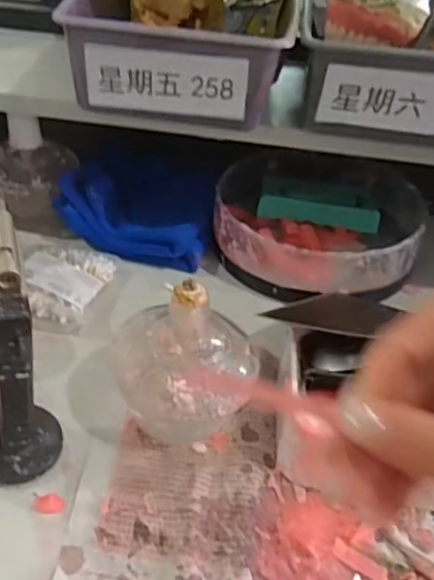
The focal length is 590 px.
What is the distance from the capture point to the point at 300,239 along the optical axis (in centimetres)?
55.8

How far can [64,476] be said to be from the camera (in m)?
0.350

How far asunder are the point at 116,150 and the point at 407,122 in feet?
0.904

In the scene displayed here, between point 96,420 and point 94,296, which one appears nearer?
point 96,420

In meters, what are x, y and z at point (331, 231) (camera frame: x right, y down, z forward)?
(0.106, -0.054, 0.579)

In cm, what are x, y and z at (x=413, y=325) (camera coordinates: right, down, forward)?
(6.5, 1.2, 20.9)

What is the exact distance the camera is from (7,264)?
0.902 ft

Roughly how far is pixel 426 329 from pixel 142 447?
0.738ft

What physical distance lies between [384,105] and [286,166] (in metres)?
0.217

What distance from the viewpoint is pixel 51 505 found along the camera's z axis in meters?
0.334

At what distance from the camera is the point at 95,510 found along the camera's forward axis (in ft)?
1.102

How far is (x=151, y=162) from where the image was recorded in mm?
589

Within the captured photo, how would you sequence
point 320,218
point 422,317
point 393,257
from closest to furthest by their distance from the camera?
point 422,317, point 393,257, point 320,218

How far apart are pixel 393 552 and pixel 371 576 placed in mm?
22

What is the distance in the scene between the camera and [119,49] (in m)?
0.409

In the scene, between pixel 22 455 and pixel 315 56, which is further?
pixel 315 56

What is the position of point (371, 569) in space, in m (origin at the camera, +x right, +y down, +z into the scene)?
(0.084, 0.155, 0.332)

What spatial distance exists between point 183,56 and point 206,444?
0.261 meters

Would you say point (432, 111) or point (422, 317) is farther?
point (432, 111)

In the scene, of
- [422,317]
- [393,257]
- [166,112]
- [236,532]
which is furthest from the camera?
[393,257]

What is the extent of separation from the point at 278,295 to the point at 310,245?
0.245ft

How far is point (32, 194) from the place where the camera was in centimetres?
52.5

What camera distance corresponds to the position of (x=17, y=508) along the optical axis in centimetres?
32.9
